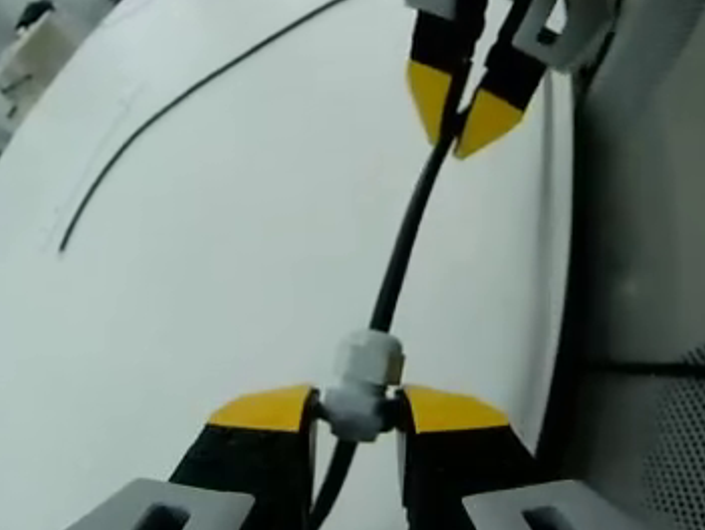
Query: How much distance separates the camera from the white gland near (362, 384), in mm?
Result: 115 millimetres.
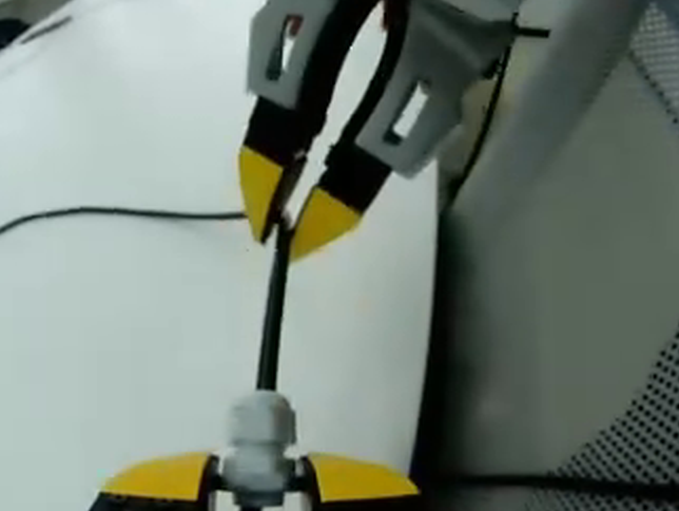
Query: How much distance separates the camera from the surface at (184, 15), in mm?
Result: 707 millimetres.
